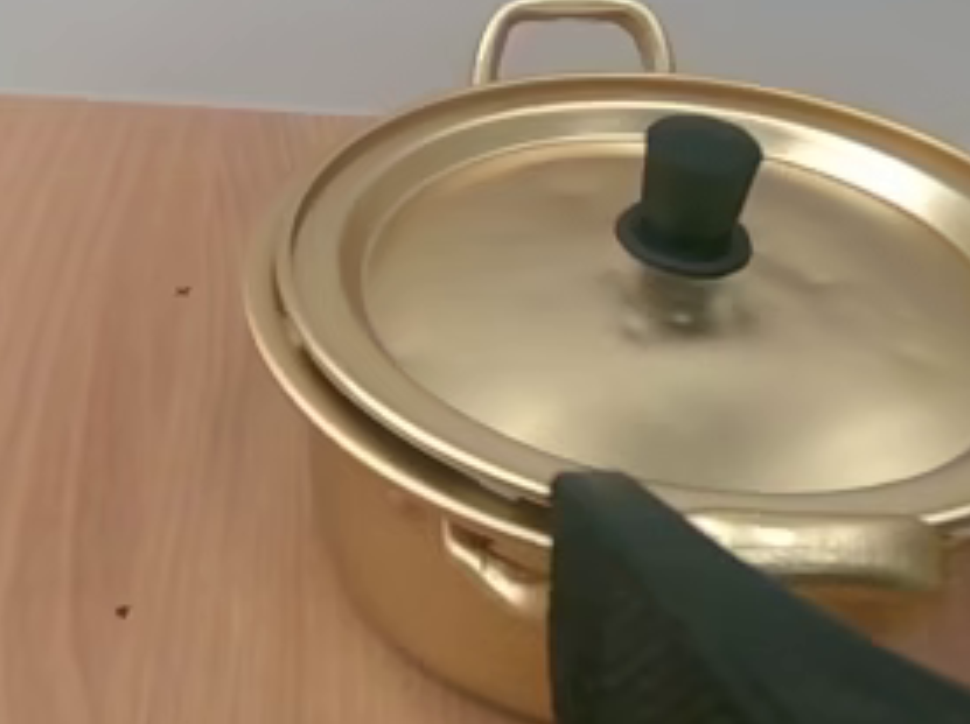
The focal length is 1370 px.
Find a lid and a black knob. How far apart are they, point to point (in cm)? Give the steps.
Lid: pixel (751, 299), depth ≈ 27.2 cm
Black knob: pixel (681, 229), depth ≈ 27.5 cm
Gap in the image plane ≈ 1.9 cm
Depth gap = 27.5 - 27.2 = 0.3 cm
Straight-line distance = √(gap in the image plane² + depth gap²) = √(1.9² + 0.3²) = 1.9 cm
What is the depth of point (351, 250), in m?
0.294
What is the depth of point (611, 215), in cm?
29.8
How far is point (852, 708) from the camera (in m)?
0.075
